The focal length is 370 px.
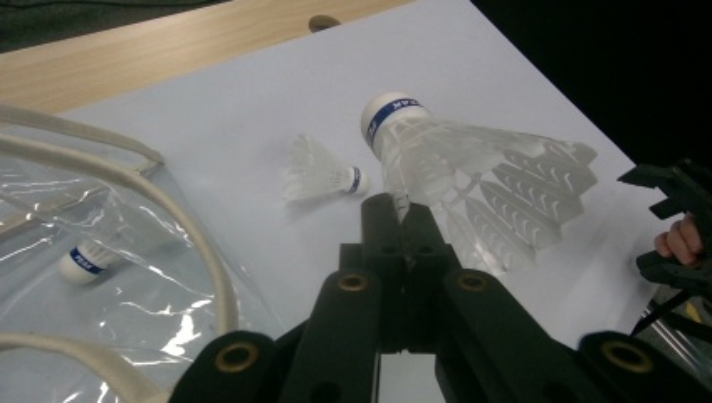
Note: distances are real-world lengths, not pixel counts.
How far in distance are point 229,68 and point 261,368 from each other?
1.294 feet

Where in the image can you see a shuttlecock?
(471, 172)

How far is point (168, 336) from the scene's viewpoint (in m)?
0.27

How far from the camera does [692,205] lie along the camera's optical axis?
0.34 meters

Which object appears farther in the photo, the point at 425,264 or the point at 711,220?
the point at 711,220

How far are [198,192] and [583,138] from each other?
0.50m

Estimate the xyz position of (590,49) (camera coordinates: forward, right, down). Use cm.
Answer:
(63.1, 40.8, -26.6)

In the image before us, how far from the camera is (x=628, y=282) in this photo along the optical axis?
1.384 ft

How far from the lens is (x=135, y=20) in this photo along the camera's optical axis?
1.17 m

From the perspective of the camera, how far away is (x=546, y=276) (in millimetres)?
395

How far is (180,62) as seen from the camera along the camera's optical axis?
1.308 ft

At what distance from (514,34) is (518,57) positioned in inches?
4.28

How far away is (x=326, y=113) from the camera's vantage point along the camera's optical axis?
40.3cm

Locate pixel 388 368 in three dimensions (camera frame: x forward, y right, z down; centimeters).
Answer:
(30.8, 2.7, 14.1)

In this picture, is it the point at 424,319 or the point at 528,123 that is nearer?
the point at 424,319

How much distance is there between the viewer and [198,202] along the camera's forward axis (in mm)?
322

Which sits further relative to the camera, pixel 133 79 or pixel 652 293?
pixel 652 293

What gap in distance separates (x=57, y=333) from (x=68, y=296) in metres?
0.03
